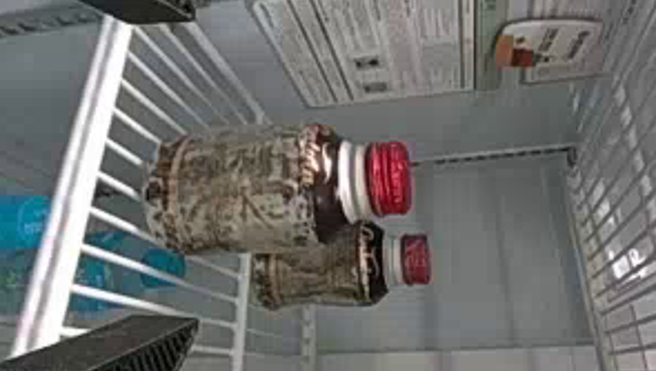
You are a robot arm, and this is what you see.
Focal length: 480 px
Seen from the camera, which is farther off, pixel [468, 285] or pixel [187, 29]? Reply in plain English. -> Of the two, pixel [468, 285] and pixel [187, 29], the farther is pixel [468, 285].
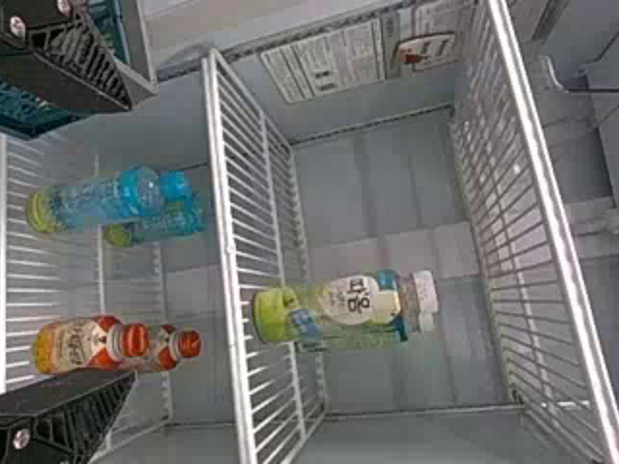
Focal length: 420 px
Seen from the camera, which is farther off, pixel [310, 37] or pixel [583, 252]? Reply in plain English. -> Of the two, pixel [310, 37] and pixel [583, 252], the farther is pixel [583, 252].
